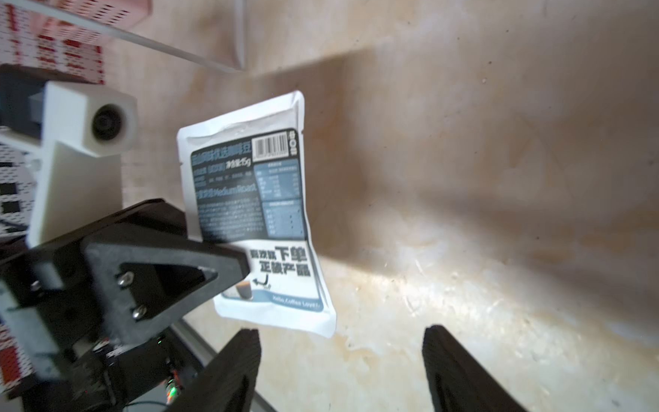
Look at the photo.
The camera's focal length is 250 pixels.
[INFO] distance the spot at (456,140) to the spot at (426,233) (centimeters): 5
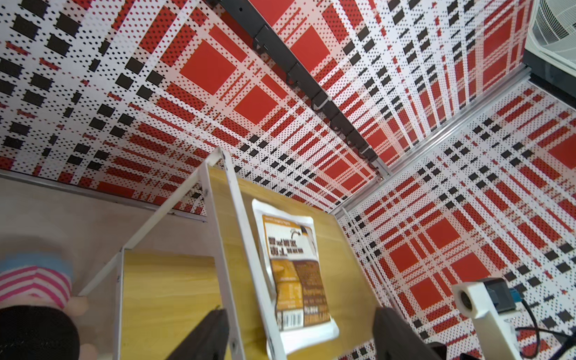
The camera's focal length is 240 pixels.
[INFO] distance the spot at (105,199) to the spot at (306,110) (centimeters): 47
